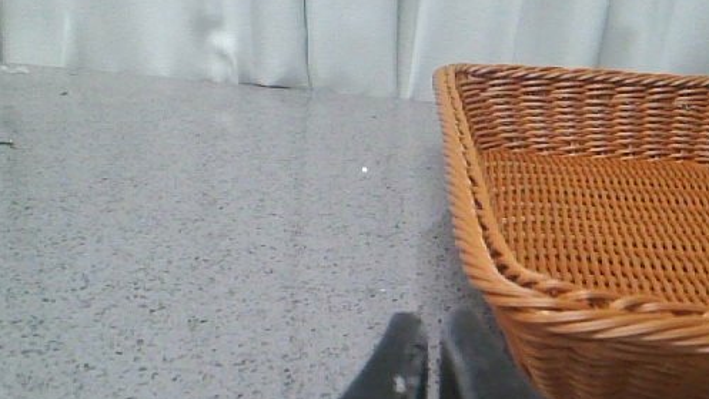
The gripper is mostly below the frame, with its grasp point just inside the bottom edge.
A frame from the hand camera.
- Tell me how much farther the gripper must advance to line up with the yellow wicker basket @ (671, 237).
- Approx. 24.8 centimetres
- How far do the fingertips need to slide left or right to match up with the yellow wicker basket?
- 13.2 centimetres right
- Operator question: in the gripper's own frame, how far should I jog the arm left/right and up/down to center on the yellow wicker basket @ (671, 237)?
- 13.2 centimetres right, 8.2 centimetres down
